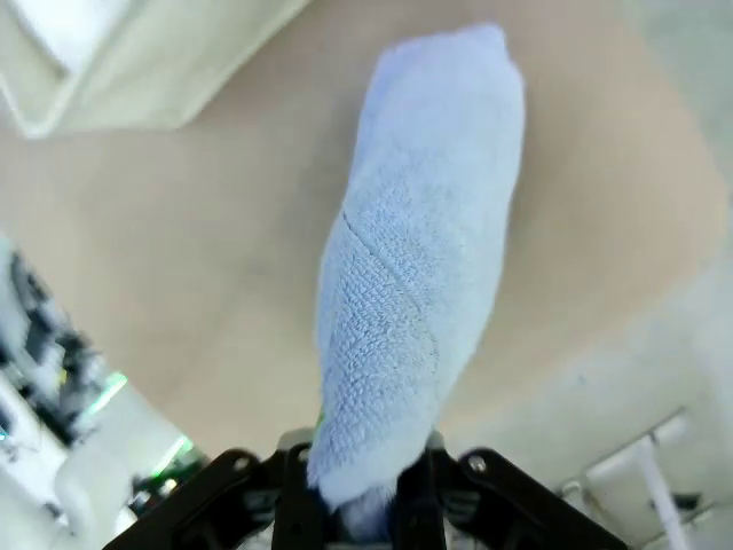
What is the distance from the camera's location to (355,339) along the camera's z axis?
0.11m

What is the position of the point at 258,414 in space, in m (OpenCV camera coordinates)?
(-0.112, 0.133, 0.402)

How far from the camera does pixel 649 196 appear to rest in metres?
0.26

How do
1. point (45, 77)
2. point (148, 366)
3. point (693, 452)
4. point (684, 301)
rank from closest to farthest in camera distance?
point (45, 77) → point (148, 366) → point (684, 301) → point (693, 452)

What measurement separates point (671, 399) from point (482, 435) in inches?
31.71

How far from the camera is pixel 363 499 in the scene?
3.55 inches

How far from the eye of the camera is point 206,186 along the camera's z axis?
31.2cm

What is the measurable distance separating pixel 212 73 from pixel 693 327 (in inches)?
64.16

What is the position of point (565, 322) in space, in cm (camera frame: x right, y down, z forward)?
(15.7, 3.1, 30.8)

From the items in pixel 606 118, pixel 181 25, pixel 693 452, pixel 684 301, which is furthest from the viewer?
pixel 693 452

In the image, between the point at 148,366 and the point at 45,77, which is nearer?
the point at 45,77

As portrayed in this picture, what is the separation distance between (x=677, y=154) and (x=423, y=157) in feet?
0.78

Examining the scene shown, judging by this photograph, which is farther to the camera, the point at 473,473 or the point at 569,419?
the point at 569,419

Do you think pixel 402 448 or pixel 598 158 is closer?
pixel 402 448

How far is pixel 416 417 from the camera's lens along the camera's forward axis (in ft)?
0.33

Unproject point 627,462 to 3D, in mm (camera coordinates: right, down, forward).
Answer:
(1121, 772, 1445)

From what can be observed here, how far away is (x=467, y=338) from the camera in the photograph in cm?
12.0

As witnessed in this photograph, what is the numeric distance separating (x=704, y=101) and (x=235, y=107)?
139.1 centimetres

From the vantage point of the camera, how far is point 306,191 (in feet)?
0.99

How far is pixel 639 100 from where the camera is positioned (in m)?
0.23

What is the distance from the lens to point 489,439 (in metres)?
1.51

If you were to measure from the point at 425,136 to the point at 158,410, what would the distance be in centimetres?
44.2

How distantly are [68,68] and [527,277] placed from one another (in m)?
0.46
